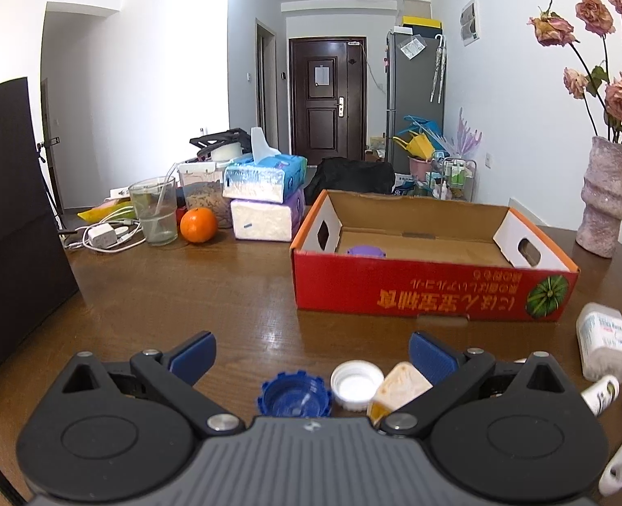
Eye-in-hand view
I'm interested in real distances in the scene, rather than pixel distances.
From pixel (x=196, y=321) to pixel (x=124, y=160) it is 3283 mm.
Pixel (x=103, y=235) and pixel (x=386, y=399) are 529 mm apart.
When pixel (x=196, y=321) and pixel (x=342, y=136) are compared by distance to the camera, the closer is pixel (x=196, y=321).
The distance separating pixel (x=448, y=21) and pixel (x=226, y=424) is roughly 3168 mm.
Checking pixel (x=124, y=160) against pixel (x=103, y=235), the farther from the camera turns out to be pixel (x=124, y=160).
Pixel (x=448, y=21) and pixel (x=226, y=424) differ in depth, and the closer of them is pixel (x=226, y=424).
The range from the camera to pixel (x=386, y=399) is 181 mm.
